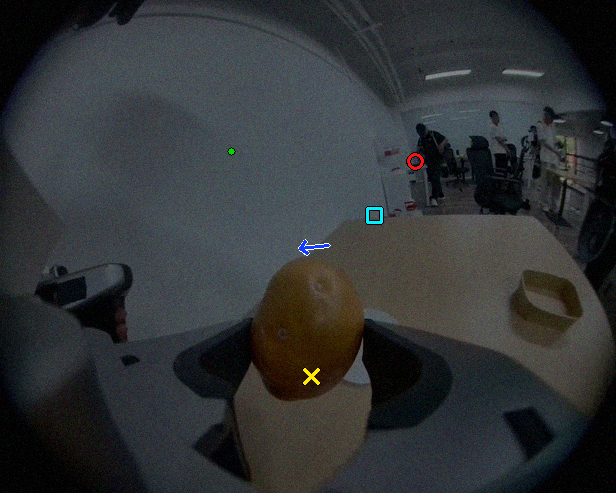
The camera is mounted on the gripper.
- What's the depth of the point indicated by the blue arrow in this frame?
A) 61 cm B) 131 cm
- A)
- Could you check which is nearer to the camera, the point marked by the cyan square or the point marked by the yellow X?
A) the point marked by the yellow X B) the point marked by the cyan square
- A)
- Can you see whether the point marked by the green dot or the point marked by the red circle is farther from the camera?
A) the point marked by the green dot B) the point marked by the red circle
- B)
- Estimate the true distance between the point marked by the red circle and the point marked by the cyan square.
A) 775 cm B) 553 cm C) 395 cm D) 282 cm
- C)
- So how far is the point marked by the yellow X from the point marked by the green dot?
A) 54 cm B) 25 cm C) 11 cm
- A)
